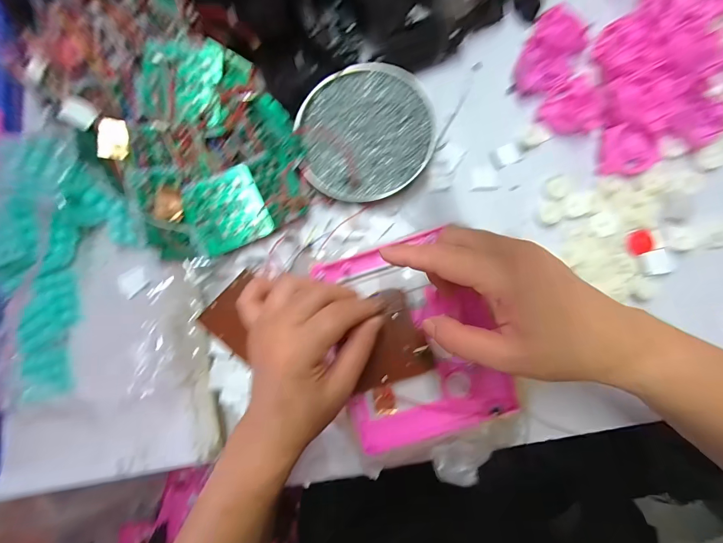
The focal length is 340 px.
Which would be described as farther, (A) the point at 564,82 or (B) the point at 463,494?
(B) the point at 463,494

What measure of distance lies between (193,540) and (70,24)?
1.550 feet

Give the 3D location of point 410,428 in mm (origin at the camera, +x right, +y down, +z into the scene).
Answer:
(43, 136, 294)

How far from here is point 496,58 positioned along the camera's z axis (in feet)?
1.14

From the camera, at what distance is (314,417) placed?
0.737 ft

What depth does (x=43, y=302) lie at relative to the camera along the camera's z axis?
1.166ft

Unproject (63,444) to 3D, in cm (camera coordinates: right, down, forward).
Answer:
(-30.3, 17.6, 34.4)

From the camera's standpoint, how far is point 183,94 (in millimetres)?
320

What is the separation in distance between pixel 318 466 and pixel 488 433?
0.536ft

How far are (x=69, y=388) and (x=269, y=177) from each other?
0.30 metres

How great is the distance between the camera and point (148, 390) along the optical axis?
30.9cm

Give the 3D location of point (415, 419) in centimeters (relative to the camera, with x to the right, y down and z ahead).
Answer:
(4.7, 12.9, 29.5)

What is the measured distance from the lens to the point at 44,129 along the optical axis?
31.8 centimetres

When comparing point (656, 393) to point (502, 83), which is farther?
point (502, 83)

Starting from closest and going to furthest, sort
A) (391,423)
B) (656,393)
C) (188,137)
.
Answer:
(656,393) → (391,423) → (188,137)

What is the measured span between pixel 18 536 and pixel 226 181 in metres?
1.04

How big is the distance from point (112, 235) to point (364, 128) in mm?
283

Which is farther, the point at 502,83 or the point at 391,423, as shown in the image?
the point at 502,83

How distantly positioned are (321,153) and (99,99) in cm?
21.6

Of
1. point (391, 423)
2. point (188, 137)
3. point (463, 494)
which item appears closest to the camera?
point (391, 423)

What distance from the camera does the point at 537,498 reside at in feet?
1.19

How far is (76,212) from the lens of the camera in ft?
1.16

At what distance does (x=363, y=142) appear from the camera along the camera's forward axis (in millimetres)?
343
